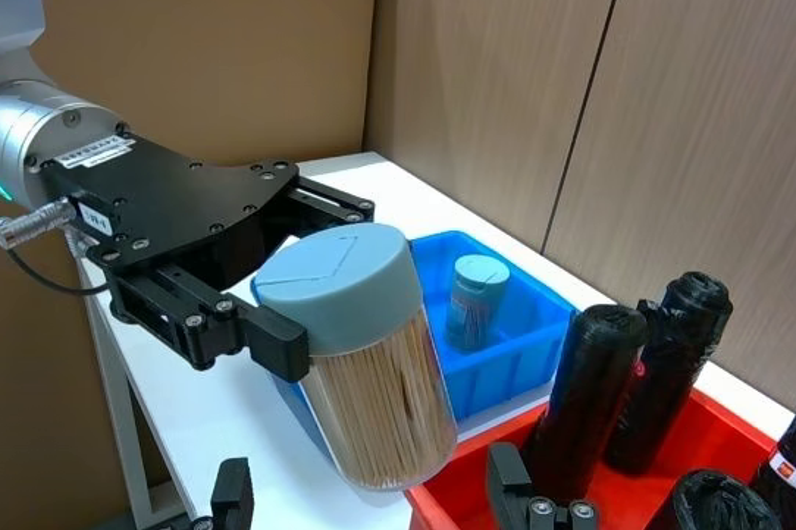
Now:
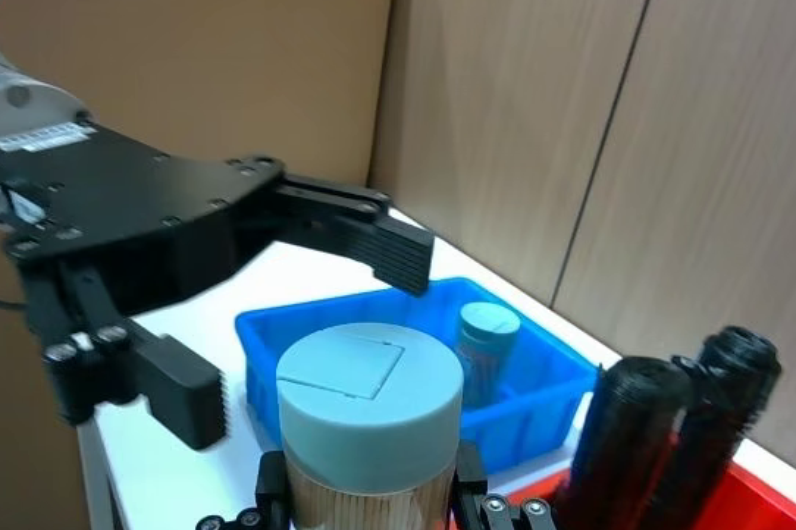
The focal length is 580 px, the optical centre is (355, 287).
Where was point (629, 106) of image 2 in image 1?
[610, 60]
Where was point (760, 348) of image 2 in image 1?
[713, 291]
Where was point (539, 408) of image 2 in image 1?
[528, 349]
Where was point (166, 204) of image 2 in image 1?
[211, 213]
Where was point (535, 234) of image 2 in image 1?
[525, 184]
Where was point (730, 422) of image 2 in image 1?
[689, 355]
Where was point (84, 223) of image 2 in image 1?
[150, 234]
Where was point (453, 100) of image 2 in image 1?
[443, 55]
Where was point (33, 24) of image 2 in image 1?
hidden
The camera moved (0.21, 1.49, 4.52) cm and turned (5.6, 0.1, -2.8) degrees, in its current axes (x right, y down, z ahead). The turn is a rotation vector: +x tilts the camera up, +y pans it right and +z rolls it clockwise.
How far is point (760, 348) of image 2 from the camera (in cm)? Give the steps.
In image 1: (713, 291)
Lens distortion: small
Corrected for the turn = (713, 291) rotated by (-5.6, -0.1, 2.8) degrees = (712, 365)
Disparity in x = 712 - 760 = -48 px
Pixels from centre = 712 - 355 = 357 px
Depth = (focal length * move right - pixels from centre * move ahead) / disparity = (580 * 0.21 - 357 * 4.52) / (-48) = (121.8 - 1613.64) / (-48) = -1491.84 / (-48) = 31.1 cm
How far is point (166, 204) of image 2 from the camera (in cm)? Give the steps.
In image 1: (211, 213)
Lens distortion: small
Corrected for the turn = (211, 213) rotated by (-5.6, -0.1, 2.8) degrees = (213, 263)
Disparity in y = 263 - 204 = 59 px
Pixels from centre = 263 - 287 = -24 px
Depth = (focal length * move down - pixels from centre * move ahead) / disparity = (580 * 1.49 - (-24) * 4.52) / 59 = (864.2 - (-108.48)) / 59 = 972.68 / 59 = 16.5 cm
